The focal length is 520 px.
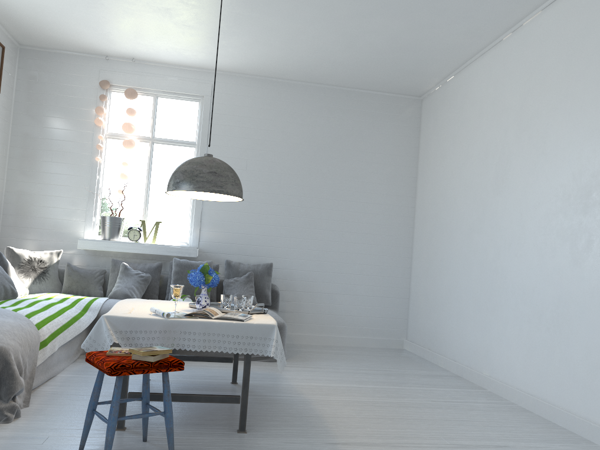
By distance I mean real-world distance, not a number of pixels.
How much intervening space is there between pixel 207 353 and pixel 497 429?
3071 millimetres

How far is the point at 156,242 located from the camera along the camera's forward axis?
7.07m

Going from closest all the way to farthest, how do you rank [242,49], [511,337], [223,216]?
[511,337], [242,49], [223,216]

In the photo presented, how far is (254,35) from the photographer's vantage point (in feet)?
19.8

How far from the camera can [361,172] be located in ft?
24.8

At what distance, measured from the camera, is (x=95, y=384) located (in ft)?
9.46

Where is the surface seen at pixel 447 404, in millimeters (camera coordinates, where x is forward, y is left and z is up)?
(4503, -1278, -1559)

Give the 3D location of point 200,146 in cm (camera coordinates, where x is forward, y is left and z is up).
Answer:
(718, 136, 107)

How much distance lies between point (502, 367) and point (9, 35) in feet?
22.5

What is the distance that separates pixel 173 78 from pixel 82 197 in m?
2.00

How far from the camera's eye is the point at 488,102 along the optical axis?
18.9 feet

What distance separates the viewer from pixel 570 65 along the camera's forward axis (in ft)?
14.6

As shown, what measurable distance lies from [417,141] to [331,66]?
5.92ft

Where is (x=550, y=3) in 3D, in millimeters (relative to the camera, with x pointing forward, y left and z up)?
(4794, -2275, 2016)

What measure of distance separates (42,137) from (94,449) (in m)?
5.12

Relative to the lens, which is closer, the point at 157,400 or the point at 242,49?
the point at 157,400

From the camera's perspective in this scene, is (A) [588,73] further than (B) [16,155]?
No

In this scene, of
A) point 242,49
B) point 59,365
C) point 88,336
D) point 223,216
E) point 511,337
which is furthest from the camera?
point 223,216

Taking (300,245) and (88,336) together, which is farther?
(300,245)

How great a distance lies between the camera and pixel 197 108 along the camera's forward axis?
7289 millimetres

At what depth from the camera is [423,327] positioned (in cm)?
694

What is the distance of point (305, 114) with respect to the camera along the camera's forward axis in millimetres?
7462

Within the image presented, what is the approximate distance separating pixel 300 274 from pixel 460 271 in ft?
7.39
